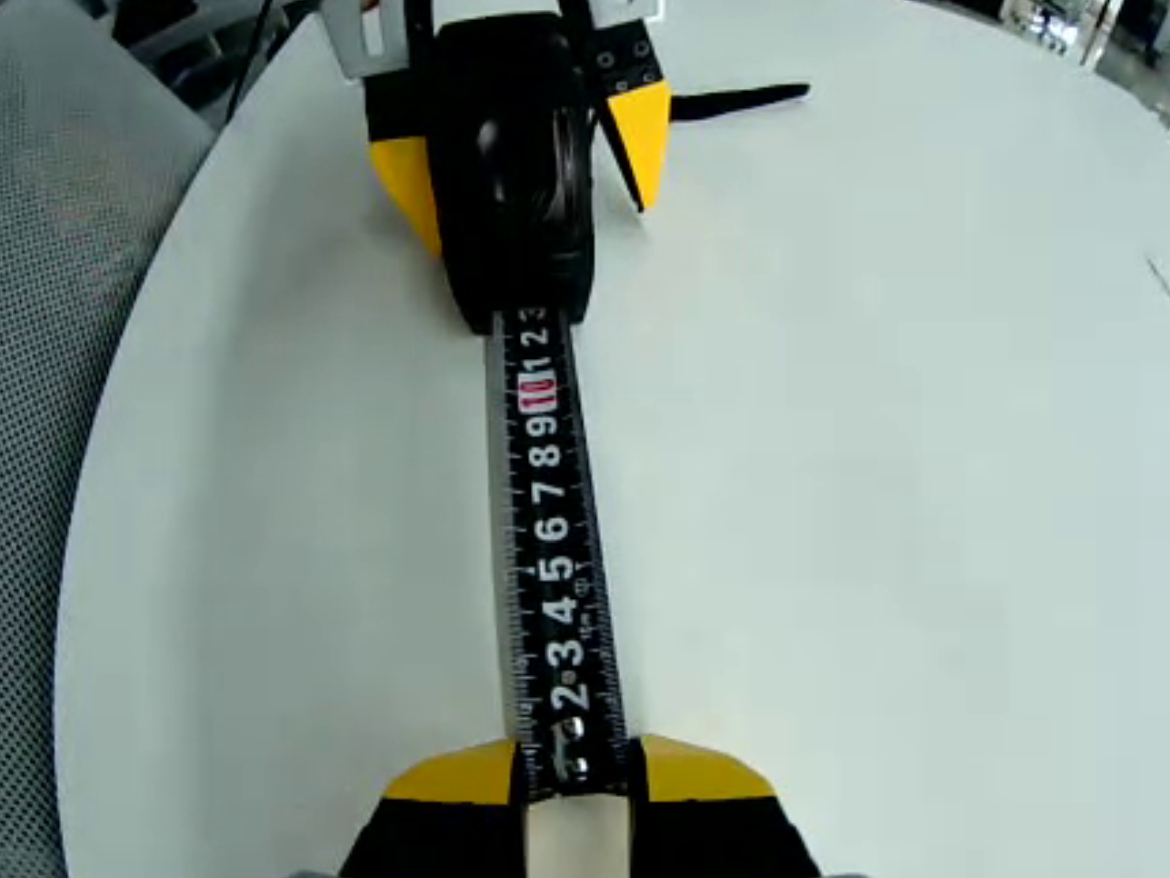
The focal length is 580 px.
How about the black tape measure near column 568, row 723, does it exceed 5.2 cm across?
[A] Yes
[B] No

B

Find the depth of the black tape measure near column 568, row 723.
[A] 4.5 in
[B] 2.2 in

A

